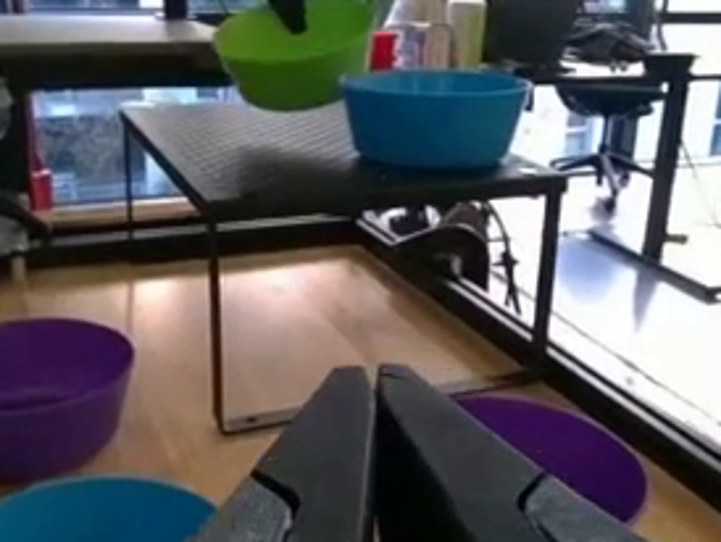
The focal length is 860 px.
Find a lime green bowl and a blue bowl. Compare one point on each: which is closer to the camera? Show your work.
Lime green bowl: pixel (285, 67), depth ≈ 59.8 cm
Blue bowl: pixel (430, 119), depth ≈ 49.0 cm
Depths: 49.0 < 59.8
Closer: blue bowl
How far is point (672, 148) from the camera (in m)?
2.977
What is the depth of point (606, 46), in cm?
296.6
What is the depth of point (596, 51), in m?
2.961
